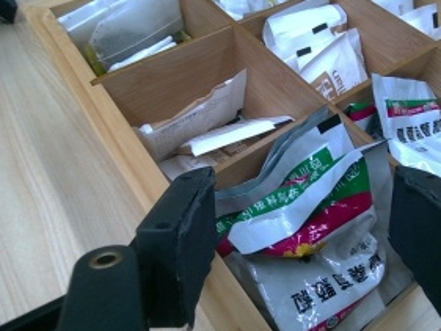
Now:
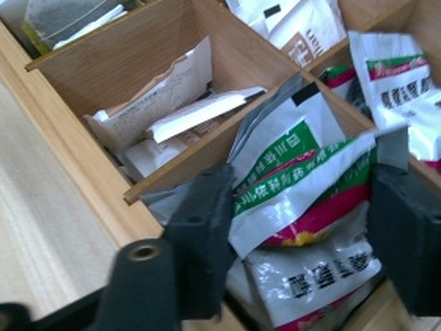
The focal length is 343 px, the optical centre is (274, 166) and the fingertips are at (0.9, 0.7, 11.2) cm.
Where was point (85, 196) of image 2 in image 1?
[132, 194]
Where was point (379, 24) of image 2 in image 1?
[397, 70]
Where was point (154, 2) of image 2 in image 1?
[203, 36]
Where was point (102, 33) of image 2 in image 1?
[158, 59]
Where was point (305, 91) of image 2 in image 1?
[329, 122]
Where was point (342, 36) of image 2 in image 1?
[364, 78]
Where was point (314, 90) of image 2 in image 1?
[337, 121]
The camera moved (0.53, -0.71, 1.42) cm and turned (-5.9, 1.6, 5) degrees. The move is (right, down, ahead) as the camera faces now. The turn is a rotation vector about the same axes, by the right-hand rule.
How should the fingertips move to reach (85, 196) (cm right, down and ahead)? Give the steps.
Match in image 1: (132, 194)
Lens distortion: small
Without the rotation = (132, 194) rotated by (5.9, -1.6, -5) degrees = (123, 172)
Shift in x = 123 - 85 = 38 px
Pixels from centre = 123 - 274 = -151 px
Depth = (focal length × move right - pixels from centre × move ahead) / shift = (343 × 0.53 - (-151) × 1.42) / 38 = (181.79 - (-214.42)) / 38 = 396.21 / 38 = 10.4 cm
Right of the camera = (x - centre x) × depth / focal length = (85 - 274) × 10.4 / 343 = -5.7 cm
Down from the camera = (y - centre y) × depth / focal length = (196 - 166) × 10.4 / 343 = 0.9 cm
Offset = (right, down, depth) - fingertips = (-5.7, 0.9, 10.4) - (0.9, 0.7, 11.2) = (-6.6, 0.2, -0.8) cm
Would closing now pinch that exact spot? no
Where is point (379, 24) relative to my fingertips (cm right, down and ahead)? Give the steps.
Match in image 1: (397, 70)
Lens distortion: small
Without the rotation = (397, 70) rotated by (5.9, -1.6, -5) degrees = (380, 21)
Shift in y = 21 - 24 = -3 px, too small to triangulate
Depth ≈ 13.2 cm
Right of the camera = (x - centre x) × depth / focal length = (379 - 274) × 13.2 / 343 = 4.0 cm
Down from the camera = (y - centre y) × depth / focal length = (24 - 166) × 13.2 / 343 = -5.5 cm
Offset = (right, down, depth) - fingertips = (4.0, -5.5, 13.2) - (0.9, 0.7, 11.2) = (3.1, -6.2, 2.0) cm
Would closing now pinch that exact spot? no
